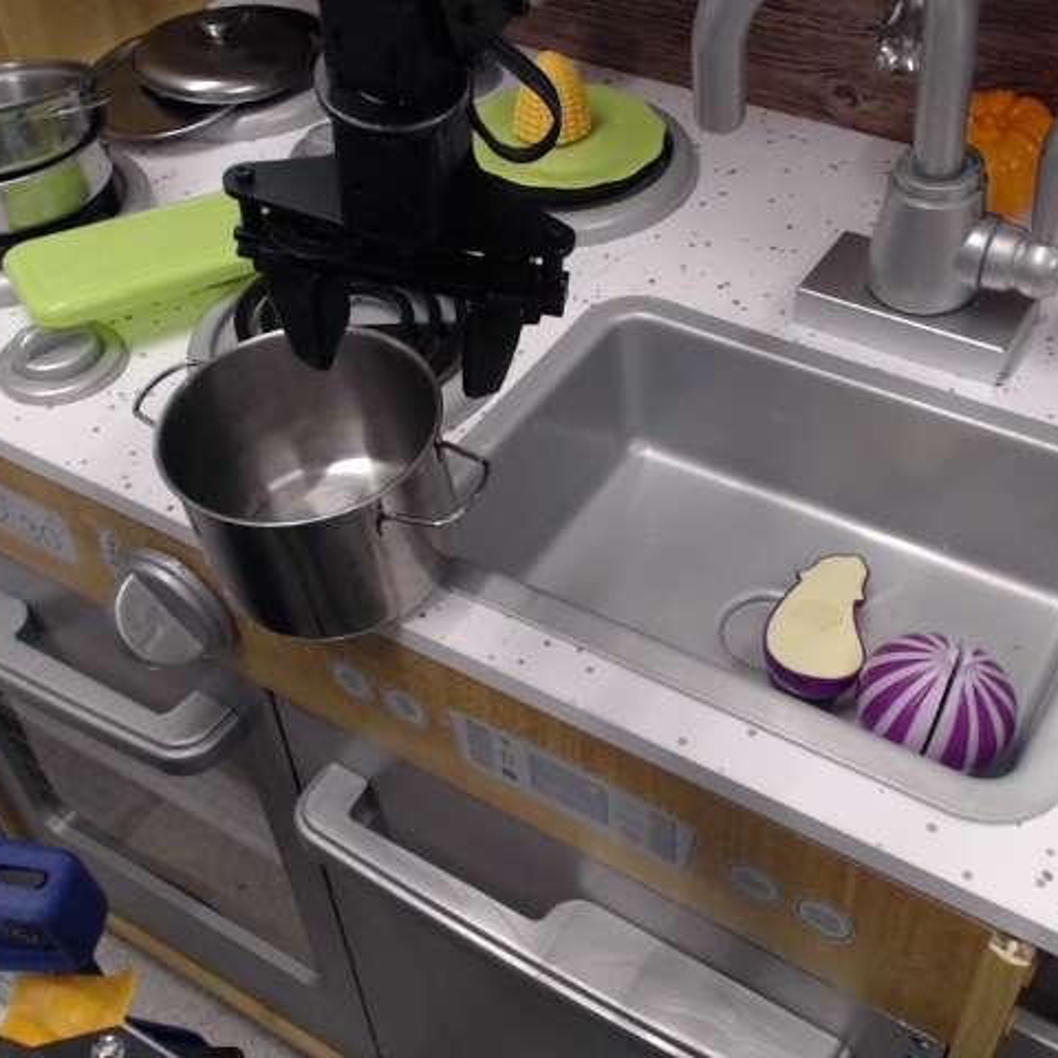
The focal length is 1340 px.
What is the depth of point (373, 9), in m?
0.320
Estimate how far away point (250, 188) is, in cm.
38.5
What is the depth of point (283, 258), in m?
0.394
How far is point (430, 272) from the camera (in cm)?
40.1
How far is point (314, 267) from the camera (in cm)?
40.2
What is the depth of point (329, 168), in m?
0.392
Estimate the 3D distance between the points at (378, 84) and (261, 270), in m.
0.083
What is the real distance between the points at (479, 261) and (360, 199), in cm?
4.4
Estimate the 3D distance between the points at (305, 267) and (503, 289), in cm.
6.1
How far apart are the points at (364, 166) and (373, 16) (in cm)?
4.8
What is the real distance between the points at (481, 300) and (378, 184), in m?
0.046
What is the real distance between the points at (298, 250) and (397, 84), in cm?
7.9
